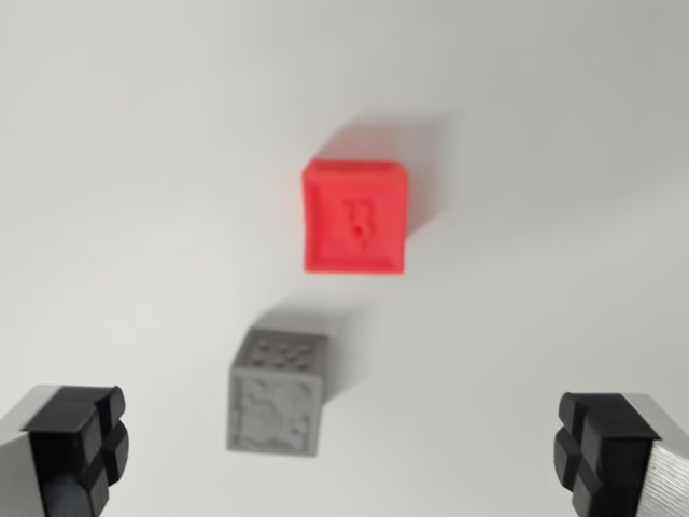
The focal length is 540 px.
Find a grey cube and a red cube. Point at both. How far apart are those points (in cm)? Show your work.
Grey cube: at (278, 366), depth ≈ 31.8 cm
Red cube: at (355, 199), depth ≈ 28.1 cm
Offset across the image ≈ 10.4 cm
Depth offset = 31.8 − 28.1 = 3.7 cm
Distance = √(offset across the image² + depth offset²) = √(10.4² + 3.7²) = 11.0 cm
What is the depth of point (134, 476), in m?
0.39
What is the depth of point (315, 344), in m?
0.35
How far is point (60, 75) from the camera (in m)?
0.31
